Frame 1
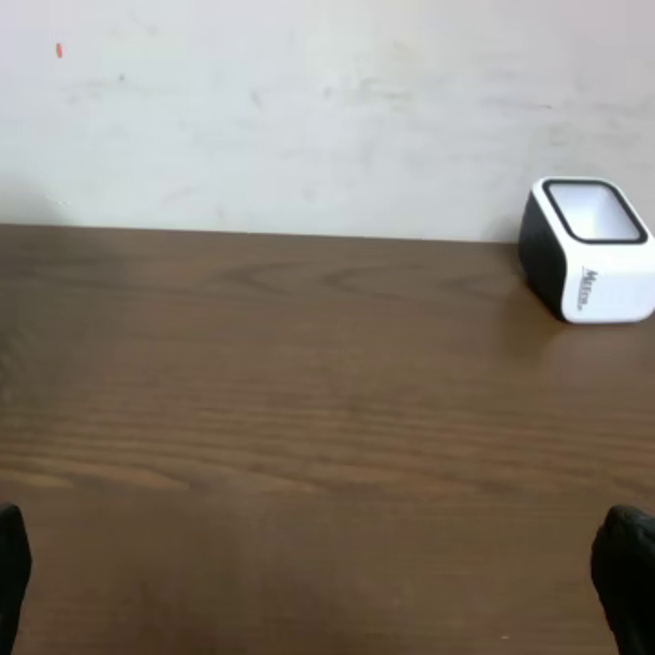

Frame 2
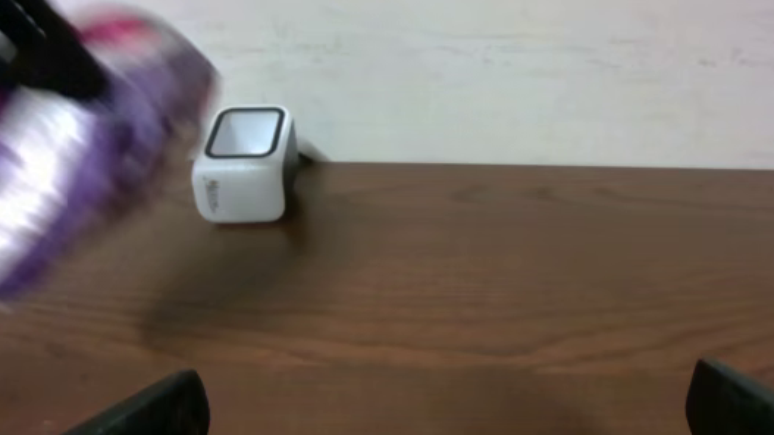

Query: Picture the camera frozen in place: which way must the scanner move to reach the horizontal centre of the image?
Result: Right.
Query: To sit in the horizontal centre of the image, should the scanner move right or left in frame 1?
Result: Left.
